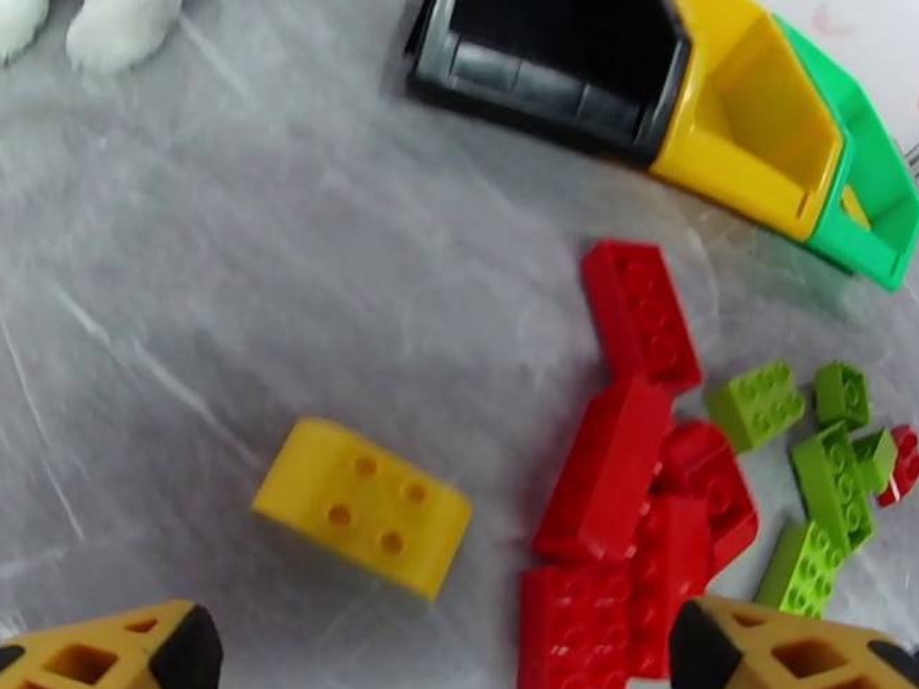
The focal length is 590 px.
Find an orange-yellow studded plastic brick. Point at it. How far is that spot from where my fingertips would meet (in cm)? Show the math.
Where the fingertips would meet: at (461, 635), depth ≈ 9.0 cm
Orange-yellow studded plastic brick: at (338, 488), depth ≈ 15.7 cm
Forward = object depth − fingertip depth = 15.7 − 9.0 = 6.7 cm
Right of the fingertips ≈ -3.3 cm
Down from the fingertips ≈ -0.9 cm
Distance = √(forward² + right² + down²) = √(6.7² + (-3.3)² + (-0.9)²) = 7.5 cm
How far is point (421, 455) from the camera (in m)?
0.191
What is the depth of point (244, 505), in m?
0.166
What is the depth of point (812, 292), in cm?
31.8
